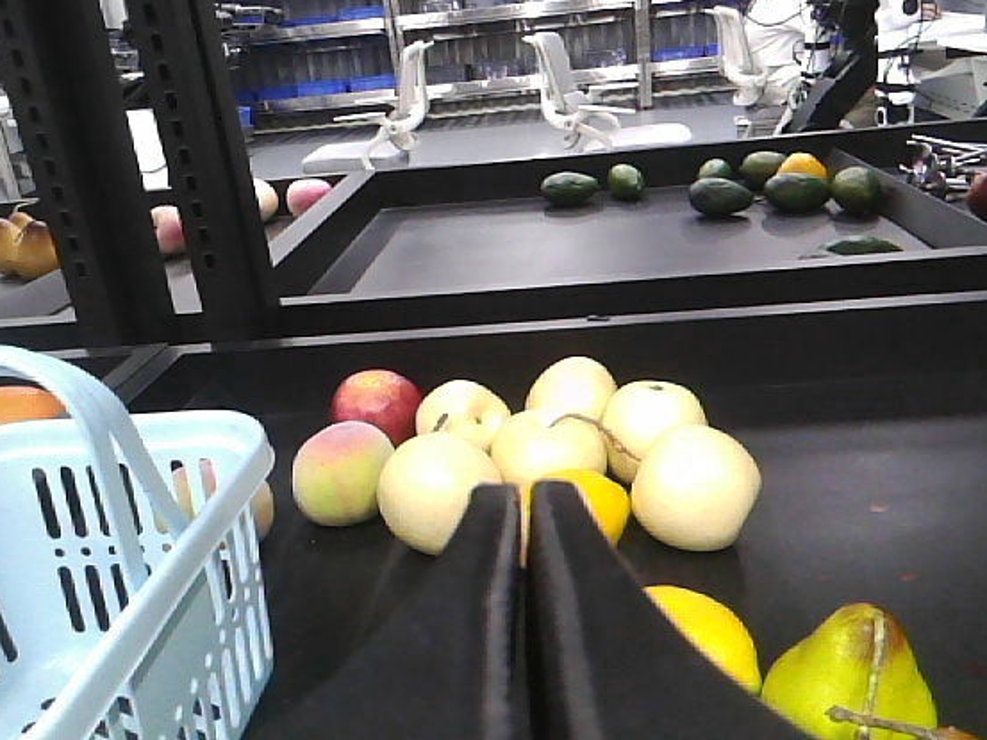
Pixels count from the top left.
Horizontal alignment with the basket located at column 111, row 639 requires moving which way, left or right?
Left.

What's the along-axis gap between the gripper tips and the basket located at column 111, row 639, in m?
Approx. 0.160 m.

